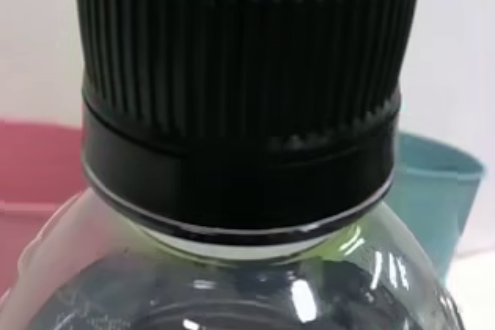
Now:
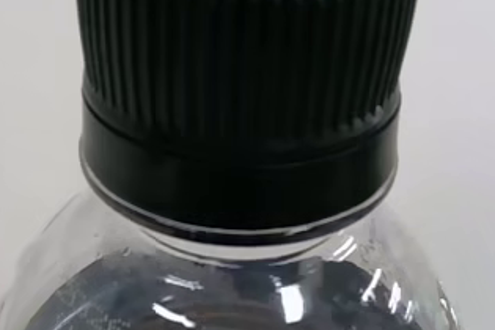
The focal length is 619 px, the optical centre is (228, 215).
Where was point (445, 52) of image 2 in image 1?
out of view
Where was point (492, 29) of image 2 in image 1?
out of view
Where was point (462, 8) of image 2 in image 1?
out of view
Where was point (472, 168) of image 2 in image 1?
out of view
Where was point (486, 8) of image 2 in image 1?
out of view
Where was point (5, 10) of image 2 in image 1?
out of view
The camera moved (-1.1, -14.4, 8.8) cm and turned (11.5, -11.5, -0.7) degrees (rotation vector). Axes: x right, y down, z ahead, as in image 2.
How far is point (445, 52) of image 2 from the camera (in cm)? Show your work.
In image 1: out of view, so can't triangulate
Depth by eye ~ 40.4 cm
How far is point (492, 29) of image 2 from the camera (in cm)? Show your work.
In image 1: out of view, so can't triangulate
Depth by eye ~ 41.1 cm
